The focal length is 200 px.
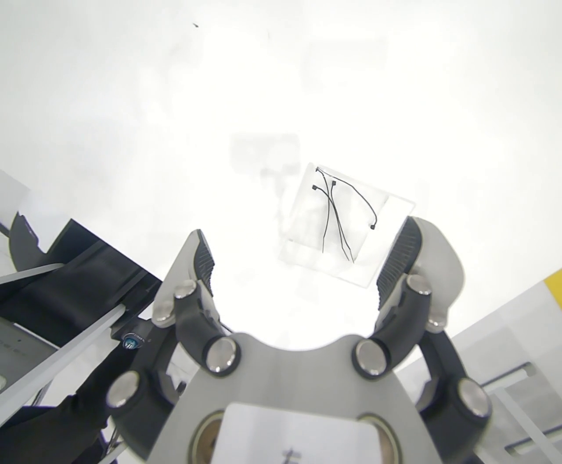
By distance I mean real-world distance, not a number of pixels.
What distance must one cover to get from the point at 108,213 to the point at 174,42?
180 mm

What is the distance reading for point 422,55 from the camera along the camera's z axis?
0.17 meters

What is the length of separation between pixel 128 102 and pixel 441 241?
0.26 m

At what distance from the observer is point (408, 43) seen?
16.5 centimetres

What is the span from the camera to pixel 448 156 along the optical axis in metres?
0.19

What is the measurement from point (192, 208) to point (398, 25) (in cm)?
25.1

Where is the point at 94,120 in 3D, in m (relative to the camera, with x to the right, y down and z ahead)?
(-0.190, -0.090, 0.183)

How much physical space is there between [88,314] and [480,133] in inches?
34.97

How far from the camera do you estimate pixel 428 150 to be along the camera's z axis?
0.19 meters

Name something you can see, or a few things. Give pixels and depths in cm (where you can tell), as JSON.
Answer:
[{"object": "clear square sheet", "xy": [299, 245]}, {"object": "table", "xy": [131, 110], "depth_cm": 18.0}]

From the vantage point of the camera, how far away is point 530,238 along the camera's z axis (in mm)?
219

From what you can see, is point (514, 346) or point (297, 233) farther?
point (514, 346)

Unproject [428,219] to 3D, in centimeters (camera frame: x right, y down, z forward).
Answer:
(14.3, 0.3, 21.3)

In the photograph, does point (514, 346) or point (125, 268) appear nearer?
point (125, 268)

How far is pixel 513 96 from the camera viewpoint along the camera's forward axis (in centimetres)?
17.7

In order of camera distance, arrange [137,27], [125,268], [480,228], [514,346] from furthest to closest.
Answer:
[514,346] → [125,268] → [480,228] → [137,27]

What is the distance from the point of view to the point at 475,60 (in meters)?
0.17

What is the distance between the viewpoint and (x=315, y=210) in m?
0.21
